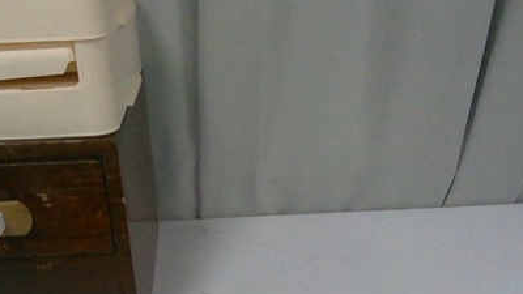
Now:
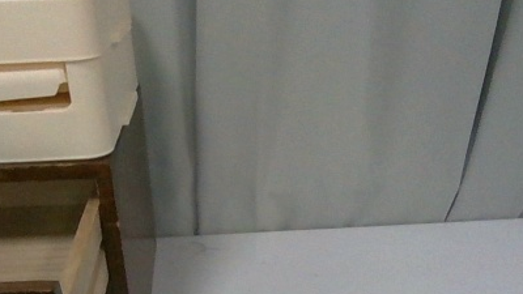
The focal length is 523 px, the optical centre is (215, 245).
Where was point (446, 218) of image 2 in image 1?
[443, 203]
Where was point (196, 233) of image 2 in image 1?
[198, 216]
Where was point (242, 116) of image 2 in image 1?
[243, 101]
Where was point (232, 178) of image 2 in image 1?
[233, 162]
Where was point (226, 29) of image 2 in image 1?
[228, 15]
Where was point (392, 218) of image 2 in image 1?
[390, 203]
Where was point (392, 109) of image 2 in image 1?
[390, 94]
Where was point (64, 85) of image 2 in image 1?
[72, 64]
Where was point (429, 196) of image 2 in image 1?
[426, 181]
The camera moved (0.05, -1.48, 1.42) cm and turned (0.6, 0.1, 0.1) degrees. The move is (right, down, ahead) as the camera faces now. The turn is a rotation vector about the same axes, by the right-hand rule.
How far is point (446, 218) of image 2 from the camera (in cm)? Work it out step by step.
In image 1: (443, 203)
Lens distortion: small
Without the rotation = (443, 203) rotated by (-0.6, -0.1, -0.1) degrees = (442, 208)
Disparity in y = 208 - 218 = -10 px
Pixels from centre = 208 - 245 = -37 px
Depth = (focal length * move down - pixels from centre * move ahead) / disparity = (523 * (-1.48) - (-37) * 1.42) / (-10) = (-774.04 - (-52.54)) / (-10) = -721.5 / (-10) = 72.2 cm
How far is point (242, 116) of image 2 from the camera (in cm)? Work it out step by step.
In image 1: (243, 101)
Lens distortion: small
Without the rotation = (243, 101) rotated by (-0.6, -0.1, -0.1) degrees = (242, 107)
Disparity in y = 107 - 116 = -9 px, too small to triangulate
Depth ≈ 61.1 cm
